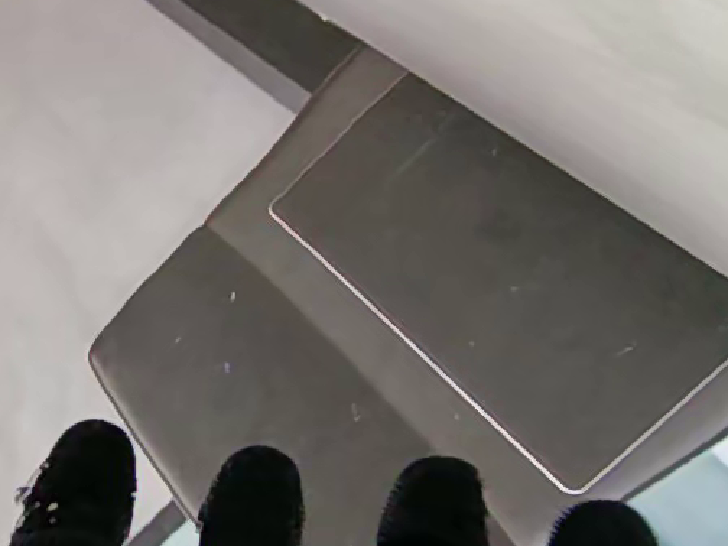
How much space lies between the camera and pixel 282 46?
0.76 metres

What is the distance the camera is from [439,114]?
0.69m

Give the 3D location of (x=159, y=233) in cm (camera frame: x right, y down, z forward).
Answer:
(-19.3, -3.9, 73.7)

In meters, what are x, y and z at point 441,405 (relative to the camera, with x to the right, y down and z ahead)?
(0.052, 0.097, 0.602)

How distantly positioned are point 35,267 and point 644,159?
22.12 inches

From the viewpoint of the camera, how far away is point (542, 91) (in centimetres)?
46.2

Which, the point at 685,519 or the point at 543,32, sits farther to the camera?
the point at 685,519

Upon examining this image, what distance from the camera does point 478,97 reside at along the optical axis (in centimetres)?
53.4

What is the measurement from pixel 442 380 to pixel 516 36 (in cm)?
26.4

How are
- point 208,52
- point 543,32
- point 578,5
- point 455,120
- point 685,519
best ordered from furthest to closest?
point 208,52
point 455,120
point 685,519
point 543,32
point 578,5

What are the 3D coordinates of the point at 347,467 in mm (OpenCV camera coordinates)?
(-14, 146, 604)

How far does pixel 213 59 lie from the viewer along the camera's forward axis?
786 mm

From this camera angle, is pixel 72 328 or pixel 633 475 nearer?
pixel 633 475

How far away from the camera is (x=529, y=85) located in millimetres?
470

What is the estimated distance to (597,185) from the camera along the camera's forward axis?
0.51m

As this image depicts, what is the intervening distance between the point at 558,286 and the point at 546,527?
167mm

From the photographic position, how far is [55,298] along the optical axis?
742 millimetres

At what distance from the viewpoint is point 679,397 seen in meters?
0.57

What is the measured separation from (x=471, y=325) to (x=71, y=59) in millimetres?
529

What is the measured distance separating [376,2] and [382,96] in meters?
0.18

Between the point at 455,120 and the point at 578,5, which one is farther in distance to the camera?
the point at 455,120

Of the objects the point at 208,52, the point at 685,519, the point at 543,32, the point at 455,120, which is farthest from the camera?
the point at 208,52

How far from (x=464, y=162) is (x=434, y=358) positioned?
0.16 metres
